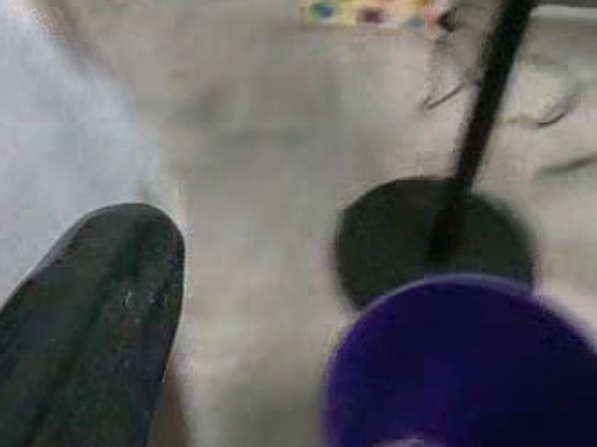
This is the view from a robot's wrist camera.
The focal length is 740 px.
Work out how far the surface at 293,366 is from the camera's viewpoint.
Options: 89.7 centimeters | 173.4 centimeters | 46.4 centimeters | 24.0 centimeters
89.7 centimeters
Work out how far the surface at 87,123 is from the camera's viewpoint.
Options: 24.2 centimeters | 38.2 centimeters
24.2 centimeters
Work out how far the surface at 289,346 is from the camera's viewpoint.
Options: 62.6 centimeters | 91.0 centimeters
91.0 centimeters
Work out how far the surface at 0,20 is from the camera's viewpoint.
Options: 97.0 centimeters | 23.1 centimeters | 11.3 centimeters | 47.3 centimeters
23.1 centimeters
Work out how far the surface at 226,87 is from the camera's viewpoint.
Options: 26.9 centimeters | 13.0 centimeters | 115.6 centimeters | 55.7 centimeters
115.6 centimeters
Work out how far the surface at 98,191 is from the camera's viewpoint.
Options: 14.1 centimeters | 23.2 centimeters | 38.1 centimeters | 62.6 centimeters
23.2 centimeters
